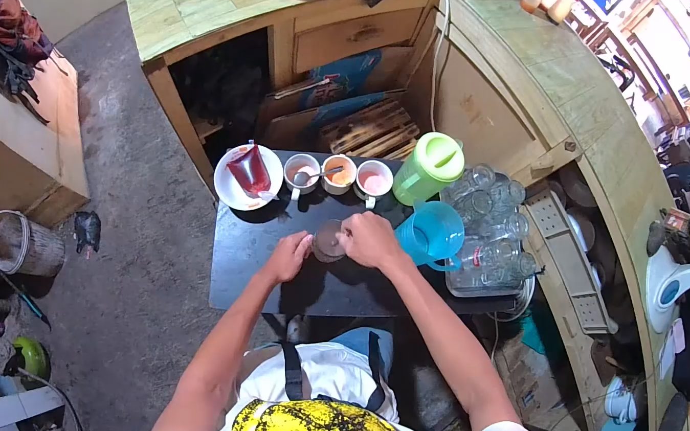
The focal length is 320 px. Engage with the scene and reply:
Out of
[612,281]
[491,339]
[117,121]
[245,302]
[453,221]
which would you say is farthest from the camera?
[117,121]

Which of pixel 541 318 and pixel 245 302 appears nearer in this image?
pixel 245 302

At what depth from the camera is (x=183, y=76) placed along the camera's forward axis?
61.5 cm

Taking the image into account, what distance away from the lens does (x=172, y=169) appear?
4.584 ft

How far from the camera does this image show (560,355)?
4.121 feet

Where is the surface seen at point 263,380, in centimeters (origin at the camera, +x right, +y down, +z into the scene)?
(-11.5, 23.9, 40.0)

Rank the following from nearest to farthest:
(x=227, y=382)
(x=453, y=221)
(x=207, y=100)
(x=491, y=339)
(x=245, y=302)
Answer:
(x=227, y=382), (x=245, y=302), (x=453, y=221), (x=207, y=100), (x=491, y=339)

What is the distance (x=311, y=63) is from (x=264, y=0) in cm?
23.0

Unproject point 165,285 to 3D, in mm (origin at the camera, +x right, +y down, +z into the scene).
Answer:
(-811, 314, 1235)

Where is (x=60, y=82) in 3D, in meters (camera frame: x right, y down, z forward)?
(-1.595, -0.795, 1.113)

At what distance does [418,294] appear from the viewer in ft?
1.465

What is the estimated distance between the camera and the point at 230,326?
0.409 metres

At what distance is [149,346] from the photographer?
3.676 feet

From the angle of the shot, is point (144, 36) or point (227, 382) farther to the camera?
point (144, 36)

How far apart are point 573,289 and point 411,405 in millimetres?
1003

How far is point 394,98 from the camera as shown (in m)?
0.998

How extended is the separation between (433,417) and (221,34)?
1.722 meters

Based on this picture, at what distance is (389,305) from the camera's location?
2.305 feet

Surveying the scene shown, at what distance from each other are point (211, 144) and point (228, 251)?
33.7 cm

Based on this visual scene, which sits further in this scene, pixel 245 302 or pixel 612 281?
pixel 612 281

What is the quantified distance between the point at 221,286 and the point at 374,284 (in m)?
0.347

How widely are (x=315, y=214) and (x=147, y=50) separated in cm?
53.0

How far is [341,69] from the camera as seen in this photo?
2.834 feet
